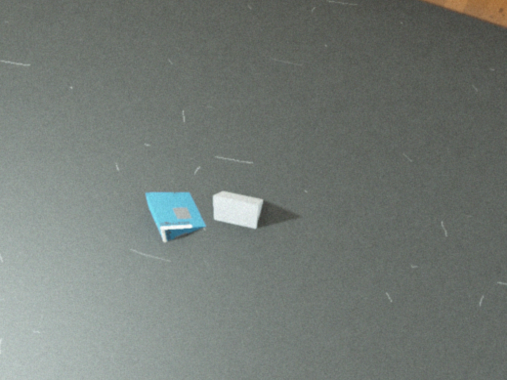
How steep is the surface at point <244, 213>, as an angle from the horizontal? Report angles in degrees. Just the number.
90

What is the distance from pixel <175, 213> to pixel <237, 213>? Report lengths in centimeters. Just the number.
7.0

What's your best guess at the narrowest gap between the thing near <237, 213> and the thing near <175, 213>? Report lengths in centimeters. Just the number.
1.2

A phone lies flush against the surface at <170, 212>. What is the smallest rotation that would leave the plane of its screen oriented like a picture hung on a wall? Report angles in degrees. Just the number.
59

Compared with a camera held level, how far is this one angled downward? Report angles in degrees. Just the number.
56

